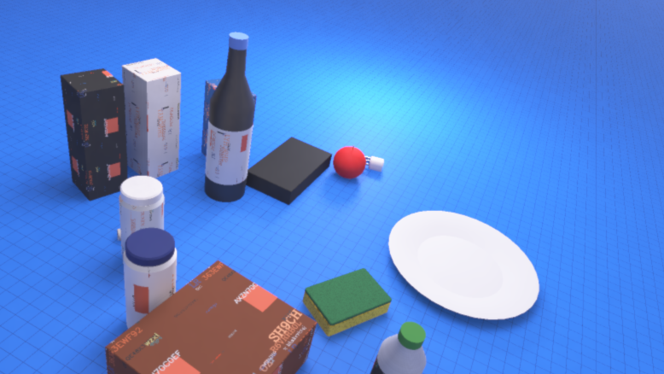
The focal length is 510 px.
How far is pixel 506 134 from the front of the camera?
4.624 ft

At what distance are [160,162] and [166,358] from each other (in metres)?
0.460

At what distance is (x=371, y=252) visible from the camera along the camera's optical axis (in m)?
0.906

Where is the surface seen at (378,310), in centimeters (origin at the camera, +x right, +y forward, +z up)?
(7.0, 77.5, -18.5)

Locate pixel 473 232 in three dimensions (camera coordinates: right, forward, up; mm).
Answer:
(271, 993, -88)

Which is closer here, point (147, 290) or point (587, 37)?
point (147, 290)

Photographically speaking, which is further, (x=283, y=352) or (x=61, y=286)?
(x=61, y=286)

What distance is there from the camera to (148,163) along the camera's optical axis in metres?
0.921

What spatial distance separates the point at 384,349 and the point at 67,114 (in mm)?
610

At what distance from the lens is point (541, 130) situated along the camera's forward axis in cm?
147.8

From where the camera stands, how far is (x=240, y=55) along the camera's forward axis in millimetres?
803

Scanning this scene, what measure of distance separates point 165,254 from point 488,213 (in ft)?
2.311

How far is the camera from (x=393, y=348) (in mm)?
599

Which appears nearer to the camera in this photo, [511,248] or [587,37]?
[511,248]

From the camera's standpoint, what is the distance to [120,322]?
689 millimetres

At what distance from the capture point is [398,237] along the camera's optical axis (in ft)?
3.043

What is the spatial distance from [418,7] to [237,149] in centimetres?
173.5
